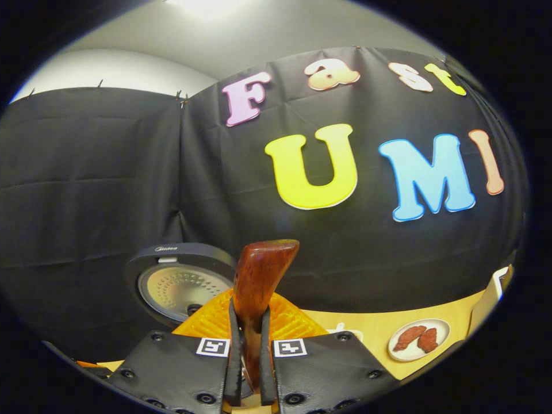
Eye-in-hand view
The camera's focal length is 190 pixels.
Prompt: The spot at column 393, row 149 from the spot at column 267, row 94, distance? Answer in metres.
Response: 0.596 metres

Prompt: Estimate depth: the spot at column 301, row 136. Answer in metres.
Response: 0.629 metres

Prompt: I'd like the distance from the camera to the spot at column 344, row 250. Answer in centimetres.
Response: 59.0 centimetres

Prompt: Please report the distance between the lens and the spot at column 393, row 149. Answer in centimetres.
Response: 51.3 centimetres

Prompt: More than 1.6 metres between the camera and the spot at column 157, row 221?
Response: no

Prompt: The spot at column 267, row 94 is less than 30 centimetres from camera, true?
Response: no

